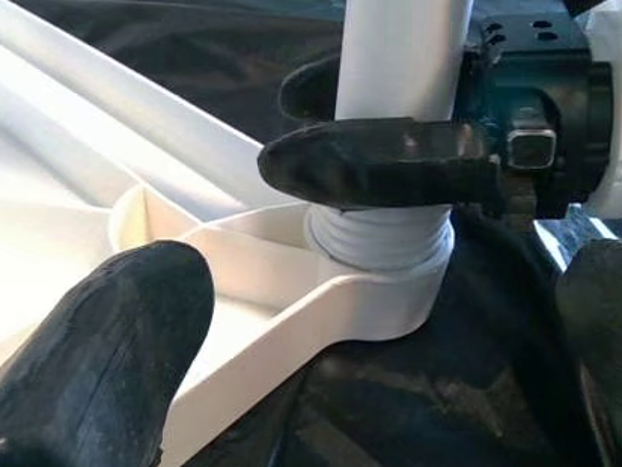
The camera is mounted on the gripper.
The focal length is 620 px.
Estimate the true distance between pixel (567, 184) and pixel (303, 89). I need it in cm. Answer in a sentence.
The estimated distance from pixel (303, 89) to pixel (567, 184) is 10.6 cm.
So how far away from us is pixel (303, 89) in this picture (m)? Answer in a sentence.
From where the picture was taken, pixel (303, 89) is about 0.236 m away.
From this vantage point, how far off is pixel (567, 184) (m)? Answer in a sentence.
Pixel (567, 184) appears at a camera distance of 0.174 m.
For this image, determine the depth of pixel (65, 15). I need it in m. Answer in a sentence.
The camera sees pixel (65, 15) at a depth of 0.413 m.
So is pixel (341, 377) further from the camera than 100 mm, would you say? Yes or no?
yes
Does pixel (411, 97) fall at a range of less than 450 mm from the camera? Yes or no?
yes
